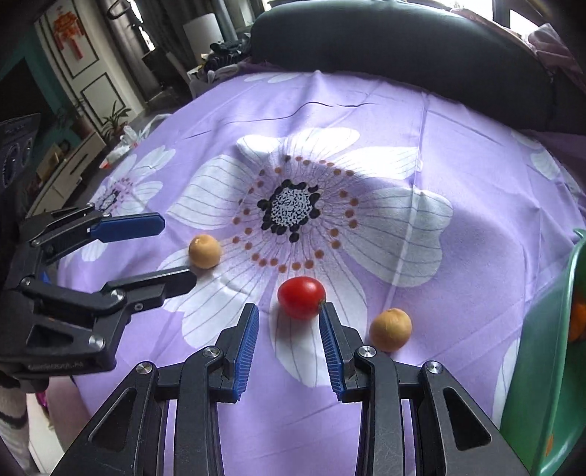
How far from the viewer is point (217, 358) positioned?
7.1 cm

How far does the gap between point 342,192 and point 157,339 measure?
7.04 inches

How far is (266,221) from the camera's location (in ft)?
0.597

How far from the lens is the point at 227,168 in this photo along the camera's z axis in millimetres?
210

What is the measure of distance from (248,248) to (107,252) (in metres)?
0.188

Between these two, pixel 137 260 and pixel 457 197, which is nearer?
pixel 457 197

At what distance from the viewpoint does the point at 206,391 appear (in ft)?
0.180

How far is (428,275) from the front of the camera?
0.424 ft

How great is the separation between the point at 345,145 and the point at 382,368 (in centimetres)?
19.0

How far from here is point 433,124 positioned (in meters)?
0.235

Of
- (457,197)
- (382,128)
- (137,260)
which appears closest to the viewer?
(457,197)

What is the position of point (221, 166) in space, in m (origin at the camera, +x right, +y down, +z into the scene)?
(-0.069, -0.070, 0.208)

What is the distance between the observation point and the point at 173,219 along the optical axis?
0.590ft

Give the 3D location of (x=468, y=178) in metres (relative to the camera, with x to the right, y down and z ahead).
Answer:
(0.179, -0.063, 0.178)

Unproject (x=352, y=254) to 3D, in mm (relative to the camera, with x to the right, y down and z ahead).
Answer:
(41, 11, 154)

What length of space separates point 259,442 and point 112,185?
0.422 metres

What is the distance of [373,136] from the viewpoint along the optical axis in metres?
0.215

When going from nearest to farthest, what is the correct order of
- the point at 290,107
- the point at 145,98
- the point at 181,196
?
1. the point at 181,196
2. the point at 290,107
3. the point at 145,98

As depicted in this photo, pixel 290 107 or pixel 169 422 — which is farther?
pixel 290 107

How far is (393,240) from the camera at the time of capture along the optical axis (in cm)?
14.3

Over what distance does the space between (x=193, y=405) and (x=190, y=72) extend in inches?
33.34

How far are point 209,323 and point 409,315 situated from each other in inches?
5.40

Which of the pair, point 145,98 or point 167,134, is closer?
point 167,134
